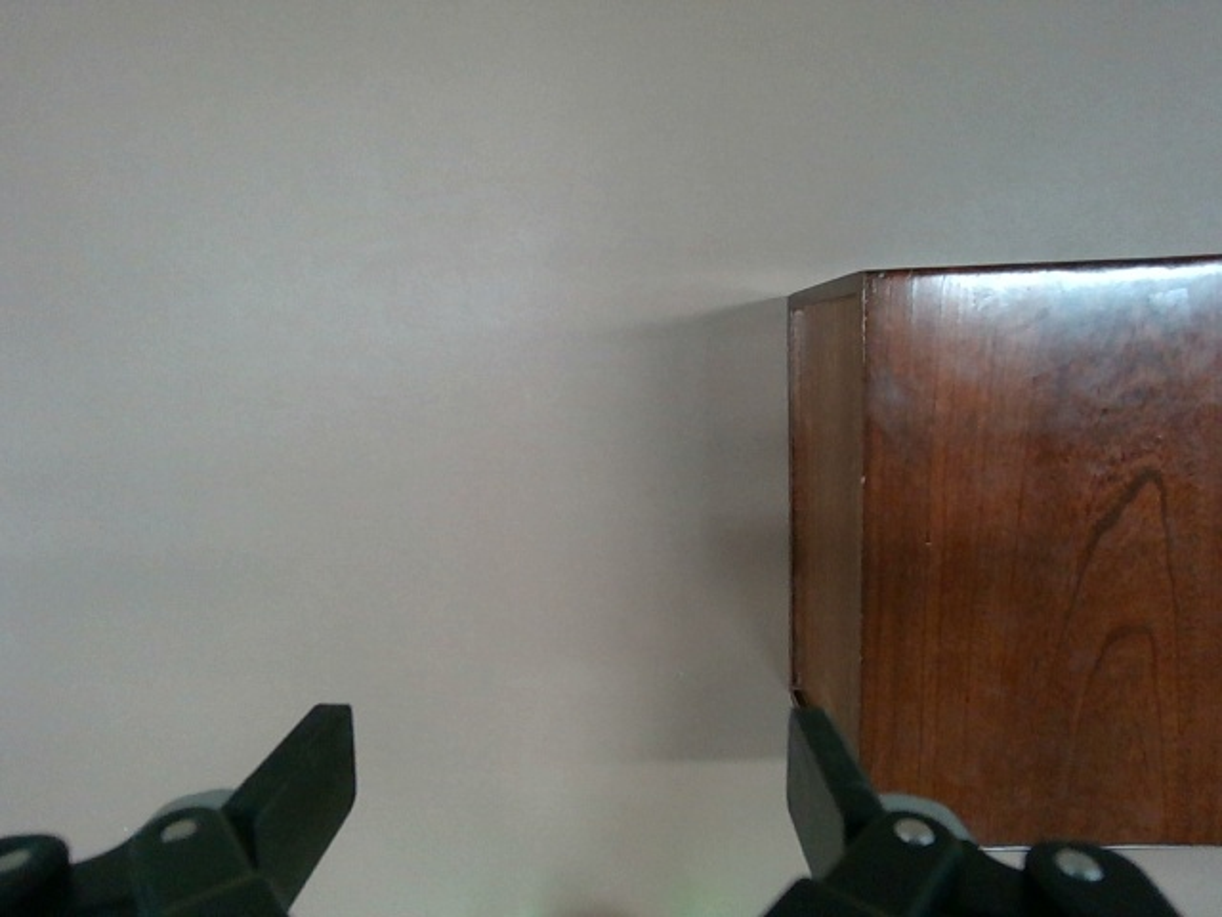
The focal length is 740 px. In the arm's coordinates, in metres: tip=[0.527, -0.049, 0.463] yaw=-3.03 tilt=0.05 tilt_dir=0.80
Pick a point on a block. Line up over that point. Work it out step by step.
Block: pixel (1007, 428)
Going straight down, the gripper lands at: (628, 472)
Offset right in the image ≈ 0.214 m
Offset up in the image ≈ 0.049 m
Image right, in the arm's axes = (cos(yaw), sin(yaw)) = (cos(-3.03), sin(-3.03)) = (-0.994, -0.111)
Image up, in the arm's axes = (-sin(yaw), cos(yaw)) = (0.111, -0.994)
Move = offset right × image right + offset up × image up = 0.214 × (-0.994, -0.111) + 0.049 × (0.111, -0.994) = (-0.207, -0.072) m
Target = tip + move = (0.527, -0.049) + (-0.207, -0.072) = (0.320, -0.121) m
Distance to move = √((-0.207)² + (-0.072)²) = 0.219 m
Lined up to begin with (within 0.02 m)? 0.219 ≥ 0.02, so no
